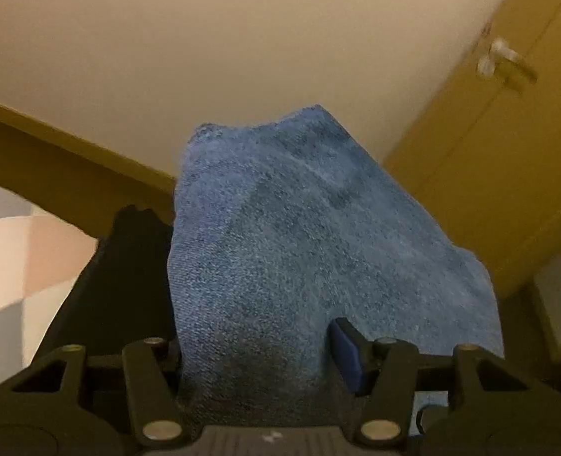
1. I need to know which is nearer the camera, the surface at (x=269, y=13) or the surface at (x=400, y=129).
surface at (x=269, y=13)
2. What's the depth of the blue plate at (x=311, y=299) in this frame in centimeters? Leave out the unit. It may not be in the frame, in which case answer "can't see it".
can't see it
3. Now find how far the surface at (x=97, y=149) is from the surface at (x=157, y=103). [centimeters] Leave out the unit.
31.5
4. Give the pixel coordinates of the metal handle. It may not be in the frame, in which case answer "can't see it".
(x=498, y=46)
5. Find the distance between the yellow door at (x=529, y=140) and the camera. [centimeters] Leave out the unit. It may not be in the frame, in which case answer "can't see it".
89.6
